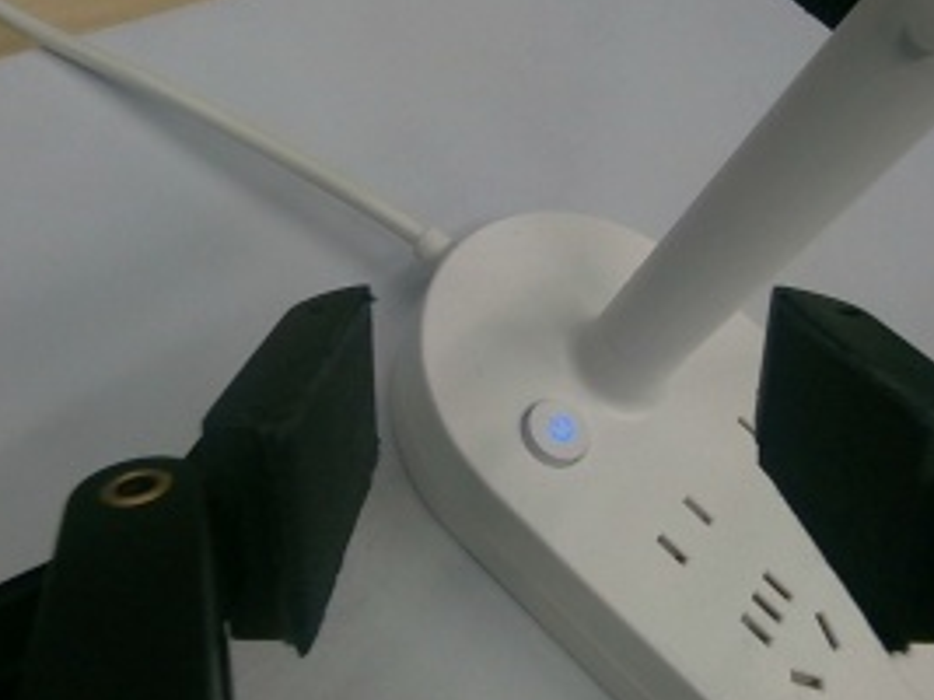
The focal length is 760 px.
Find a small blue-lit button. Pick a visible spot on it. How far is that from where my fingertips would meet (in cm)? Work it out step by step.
Where the fingertips would meet: at (565, 344), depth ≈ 11.4 cm
Small blue-lit button: at (554, 425), depth ≈ 17.3 cm
Forward = object depth - fingertip depth = 17.3 - 11.4 = 5.9 cm
Right of the fingertips ≈ 0.3 cm
Down from the fingertips ≈ 2.2 cm
Total distance = sqrt(forward^2 + right^2 + down^2) = sqrt(5.9^2 + 0.3^2 + 2.2^2) = 6.3 cm
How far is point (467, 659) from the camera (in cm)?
16.9
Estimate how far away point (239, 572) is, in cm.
7.2
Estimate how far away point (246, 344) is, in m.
0.19
